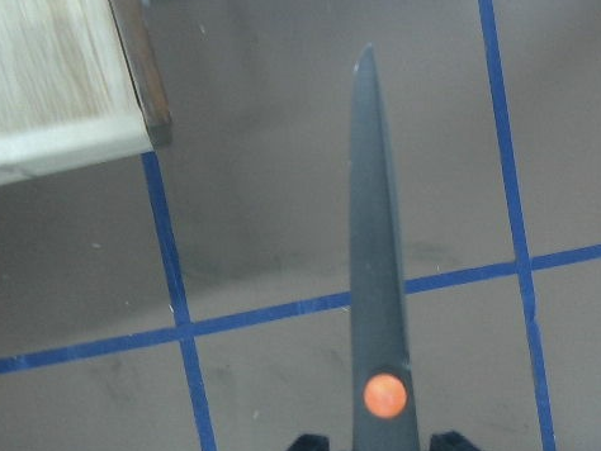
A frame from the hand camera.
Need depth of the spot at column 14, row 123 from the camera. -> 10.6 inches.
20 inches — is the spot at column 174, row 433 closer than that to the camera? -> Yes.
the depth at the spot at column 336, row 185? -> 15.5 inches.
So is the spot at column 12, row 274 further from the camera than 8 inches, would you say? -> Yes.
